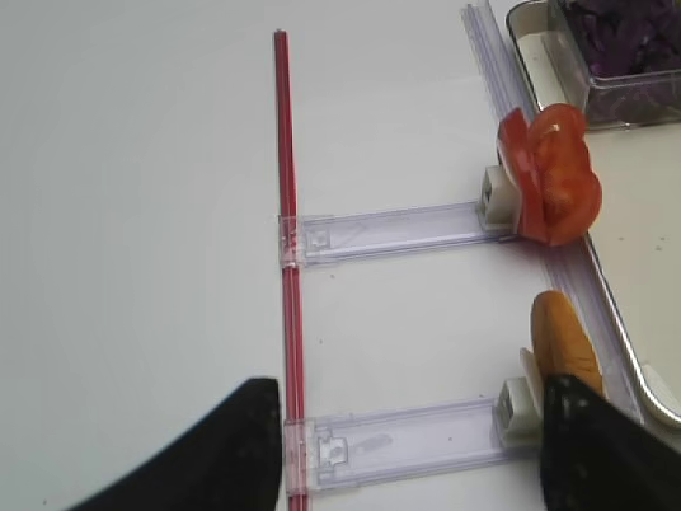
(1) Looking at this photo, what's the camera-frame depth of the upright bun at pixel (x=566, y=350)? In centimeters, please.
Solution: Estimated at 26.0 cm.
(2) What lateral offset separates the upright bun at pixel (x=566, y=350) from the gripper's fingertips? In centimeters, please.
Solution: Estimate: 6.6 cm to the right.
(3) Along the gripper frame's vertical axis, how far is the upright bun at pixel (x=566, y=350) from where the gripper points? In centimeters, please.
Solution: Shift 5.3 cm down.
